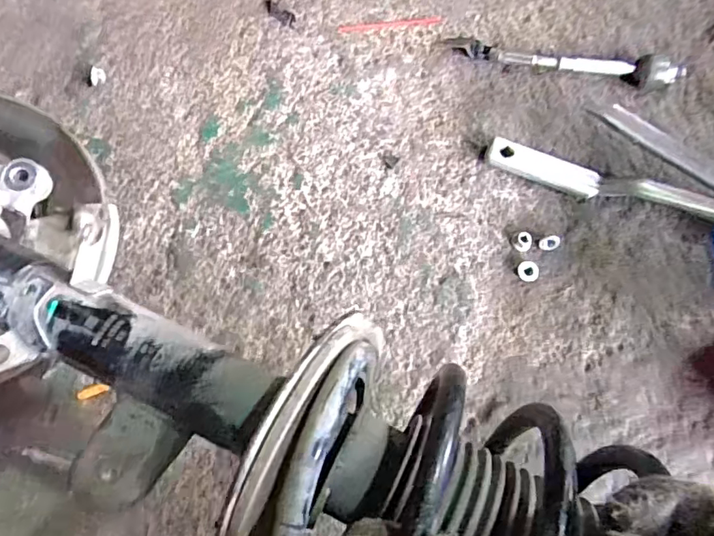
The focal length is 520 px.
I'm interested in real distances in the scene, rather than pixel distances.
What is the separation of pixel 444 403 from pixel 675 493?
0.10 m

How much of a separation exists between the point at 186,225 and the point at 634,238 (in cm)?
46.9

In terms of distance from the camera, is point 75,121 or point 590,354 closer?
point 590,354

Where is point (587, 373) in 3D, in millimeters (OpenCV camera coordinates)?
(224, 103, 506)

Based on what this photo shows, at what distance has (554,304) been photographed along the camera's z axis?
529 mm

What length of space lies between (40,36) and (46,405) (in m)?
0.41

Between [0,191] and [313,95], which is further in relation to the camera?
[313,95]

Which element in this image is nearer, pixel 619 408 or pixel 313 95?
pixel 619 408

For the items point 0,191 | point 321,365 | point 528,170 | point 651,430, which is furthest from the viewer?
point 528,170

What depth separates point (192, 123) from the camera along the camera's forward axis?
0.57 meters

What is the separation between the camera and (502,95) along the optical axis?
0.59 metres

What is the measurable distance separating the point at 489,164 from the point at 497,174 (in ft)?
0.05

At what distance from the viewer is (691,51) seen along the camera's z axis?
1.978 feet

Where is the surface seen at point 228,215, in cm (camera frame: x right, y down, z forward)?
(-13.5, -5.5, 54.4)

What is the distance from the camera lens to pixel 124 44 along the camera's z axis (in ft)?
1.96

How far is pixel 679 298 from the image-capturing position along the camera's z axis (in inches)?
20.90

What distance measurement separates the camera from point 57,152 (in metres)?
0.52

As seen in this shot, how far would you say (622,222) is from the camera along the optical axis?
552 mm

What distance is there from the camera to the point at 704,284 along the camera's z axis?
0.53 m

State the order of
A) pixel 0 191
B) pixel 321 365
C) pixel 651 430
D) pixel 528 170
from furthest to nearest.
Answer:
pixel 528 170, pixel 651 430, pixel 0 191, pixel 321 365

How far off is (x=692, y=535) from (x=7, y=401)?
0.54 meters

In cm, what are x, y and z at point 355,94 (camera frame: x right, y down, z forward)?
(-0.2, -19.3, 57.9)

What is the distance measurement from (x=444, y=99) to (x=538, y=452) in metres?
0.38
